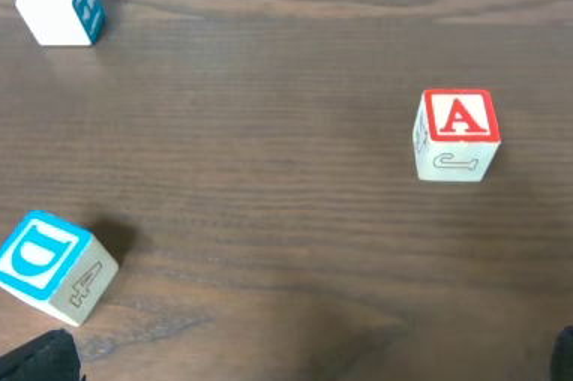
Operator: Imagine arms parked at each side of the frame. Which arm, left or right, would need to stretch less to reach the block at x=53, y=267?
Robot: left
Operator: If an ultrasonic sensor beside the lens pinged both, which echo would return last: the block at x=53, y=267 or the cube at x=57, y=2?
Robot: the cube
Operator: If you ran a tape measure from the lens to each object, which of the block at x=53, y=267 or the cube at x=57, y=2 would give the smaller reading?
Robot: the block
